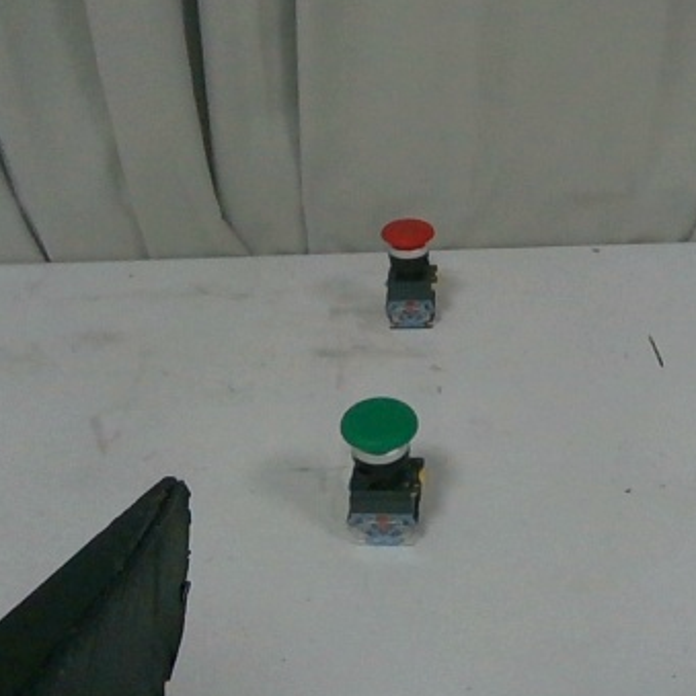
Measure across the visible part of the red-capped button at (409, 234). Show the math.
Actual size ~ 3.6 cm
Edges: (382, 234), (434, 234)
Apparent size = 434 - 382 = 52 px
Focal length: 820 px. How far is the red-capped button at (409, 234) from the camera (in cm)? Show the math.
Distance = focal length * actual size / apparent size = 820 * 3.6 / 52 = 56.8 cm
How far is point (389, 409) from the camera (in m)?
0.41
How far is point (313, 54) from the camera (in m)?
0.59
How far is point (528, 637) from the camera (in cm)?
38.4
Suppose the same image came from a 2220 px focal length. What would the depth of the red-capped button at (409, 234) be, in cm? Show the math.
Distance = focal length * actual size / apparent size = 2220 * 3.6 / 52 = 153.7 cm
